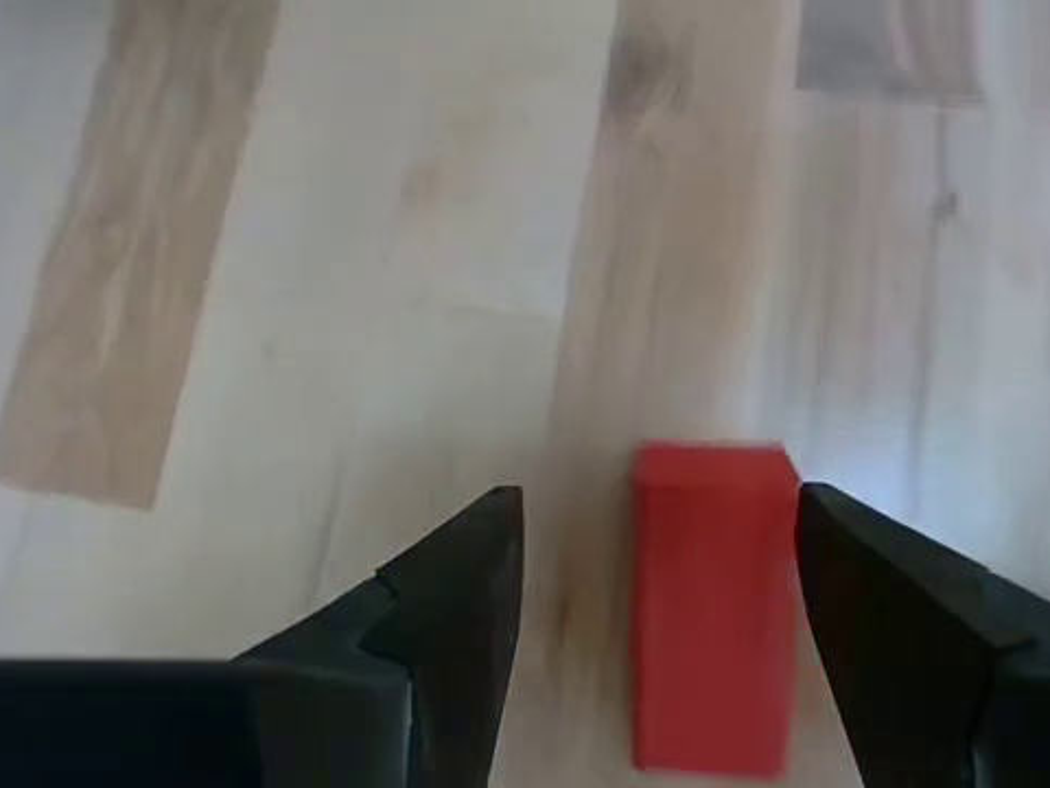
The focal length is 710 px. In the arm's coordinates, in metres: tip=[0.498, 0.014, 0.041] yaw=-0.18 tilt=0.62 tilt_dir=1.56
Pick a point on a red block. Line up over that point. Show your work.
Red block: at (712, 603)
Spot straight below the gripper: (654, 525)
Error right in the picture ≈ 0.010 m
Error up in the picture ≈ -0.014 m
Picture right, in the arm's axes = (cos(yaw), sin(yaw)) = (cos(-0.18), sin(-0.18)) = (0.984, -0.179)
Picture up, in the arm's axes = (-sin(yaw), cos(yaw)) = (0.179, 0.984)
Move = error right × picture right + error up × picture up = 0.010 × (0.984, -0.179) + (-0.014) × (0.179, 0.984) = (0.007, -0.016) m
Target = tip + move = (0.498, 0.014) + (0.007, -0.016) = (0.505, -0.002) m
Length of the move = √(0.007² + (-0.016)²) = 0.017 m
Lined up before the move (within 0.02 m)? 0.017 < 0.02, so yes
